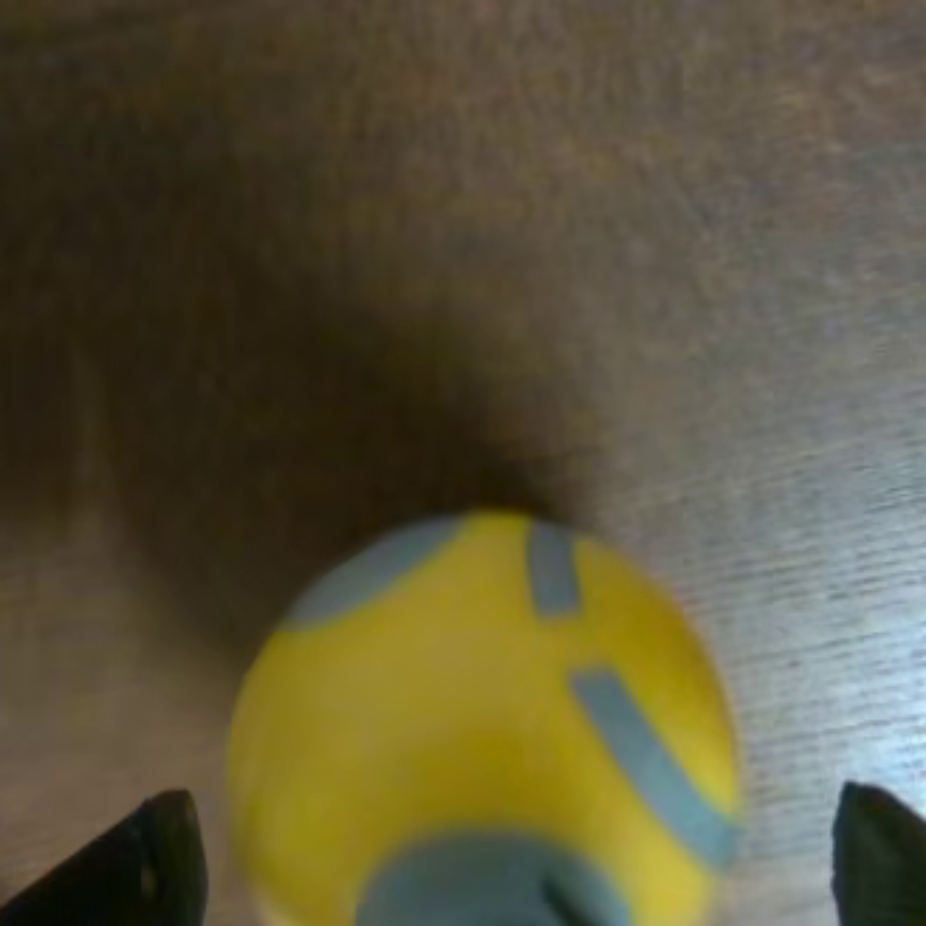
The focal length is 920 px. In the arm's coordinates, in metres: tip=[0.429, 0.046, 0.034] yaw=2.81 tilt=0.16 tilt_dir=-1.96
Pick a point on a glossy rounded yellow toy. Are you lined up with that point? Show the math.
Glossy rounded yellow toy: pixel (486, 786)
Where the gripper would land: (492, 841)
Gap right in the picture ≈ 0.000 m
Gap up in the picture ≈ 0.014 m
Picture right, in the arm's axes = (cos(yaw), sin(yaw)) = (cos(2.81), sin(2.81)) = (-0.946, 0.326)
Picture up, in the arm's axes = (-sin(yaw), cos(yaw)) = (-0.326, -0.946)
Move = gap right × picture right + gap up × picture up = 0.000 × (-0.946, 0.326) + 0.014 × (-0.326, -0.946) = (-0.005, -0.013) m
Target = tip + move = (0.429, 0.046) + (-0.005, -0.013) = (0.424, 0.033) m
Length of the move = √((-0.005)² + (-0.013)²) = 0.014 m
Lined up (within 0.02 m)? 0.014 < 0.02, so yes
